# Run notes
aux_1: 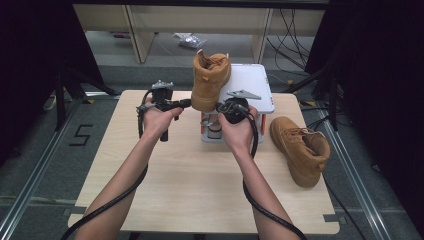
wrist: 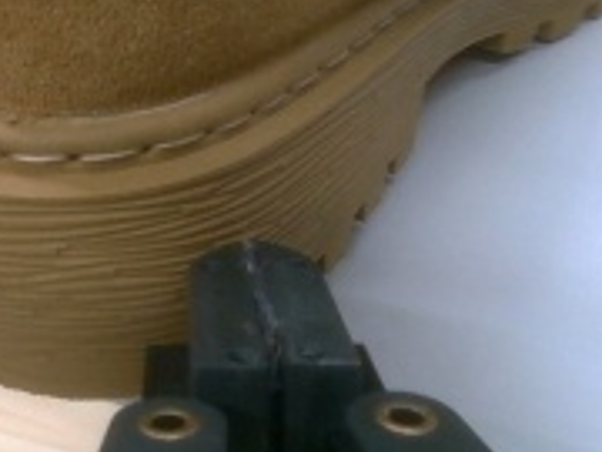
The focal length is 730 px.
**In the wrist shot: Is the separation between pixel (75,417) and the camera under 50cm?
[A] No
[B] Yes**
B

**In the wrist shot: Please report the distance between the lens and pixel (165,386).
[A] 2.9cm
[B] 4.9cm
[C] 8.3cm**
C

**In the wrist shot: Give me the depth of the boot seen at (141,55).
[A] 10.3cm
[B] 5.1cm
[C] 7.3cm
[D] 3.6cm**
A

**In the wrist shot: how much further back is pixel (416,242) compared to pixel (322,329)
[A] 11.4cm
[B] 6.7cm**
B

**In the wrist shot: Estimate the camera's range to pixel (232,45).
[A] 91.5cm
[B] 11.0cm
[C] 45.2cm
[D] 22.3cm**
B

